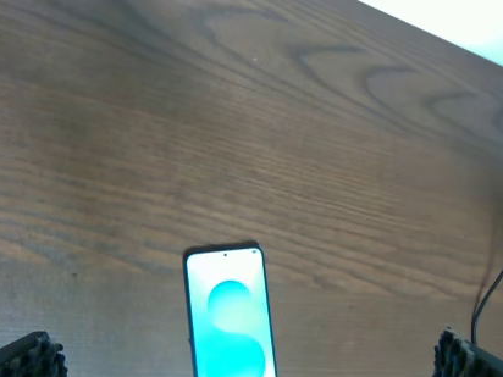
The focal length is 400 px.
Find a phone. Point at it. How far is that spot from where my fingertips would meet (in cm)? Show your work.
Where the fingertips would meet: pixel (248, 360), depth ≈ 9.5 cm
Phone: pixel (228, 306), depth ≈ 35.1 cm
Forward = object depth − fingertip depth = 35.1 − 9.5 = 25.6 cm
Right of the fingertips ≈ -2.0 cm
Down from the fingertips ≈ 4.3 cm
Distance = √(forward² + right² + down²) = √(25.6² + (-2.0)² + 4.3²) = 26.0 cm
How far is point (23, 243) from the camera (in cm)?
29.8
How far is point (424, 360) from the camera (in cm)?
44.6
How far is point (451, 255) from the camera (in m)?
0.485
